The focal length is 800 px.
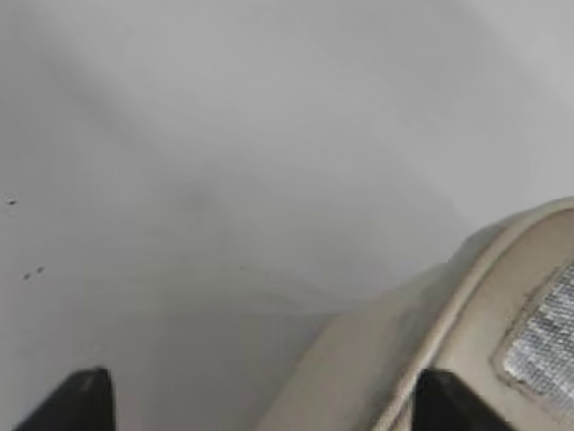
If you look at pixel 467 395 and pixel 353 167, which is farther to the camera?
pixel 353 167

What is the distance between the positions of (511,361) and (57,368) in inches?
7.13

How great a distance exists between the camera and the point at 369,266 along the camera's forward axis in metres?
0.343

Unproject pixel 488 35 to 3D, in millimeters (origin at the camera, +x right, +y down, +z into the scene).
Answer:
(95, -85, 387)

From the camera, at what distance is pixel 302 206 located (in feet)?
1.128

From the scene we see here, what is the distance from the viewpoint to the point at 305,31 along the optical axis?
36.6 centimetres

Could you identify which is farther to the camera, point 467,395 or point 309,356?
point 309,356

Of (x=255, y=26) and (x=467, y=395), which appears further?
(x=255, y=26)

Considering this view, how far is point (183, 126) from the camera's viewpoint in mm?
342

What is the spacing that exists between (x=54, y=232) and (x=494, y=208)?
19.2 cm

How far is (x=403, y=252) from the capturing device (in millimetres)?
349

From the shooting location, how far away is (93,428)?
10.2 cm

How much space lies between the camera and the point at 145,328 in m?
0.316

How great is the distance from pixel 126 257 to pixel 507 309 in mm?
173

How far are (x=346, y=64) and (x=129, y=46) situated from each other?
0.098 meters

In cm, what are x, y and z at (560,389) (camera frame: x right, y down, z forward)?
(6.6, 4.2, 19.9)

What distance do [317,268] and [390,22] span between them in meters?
0.124

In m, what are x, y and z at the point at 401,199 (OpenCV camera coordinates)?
(0.050, -0.007, 0.355)

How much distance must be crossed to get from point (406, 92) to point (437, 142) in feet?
0.089

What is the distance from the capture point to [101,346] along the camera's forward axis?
1.019 feet

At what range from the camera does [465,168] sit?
14.40 inches
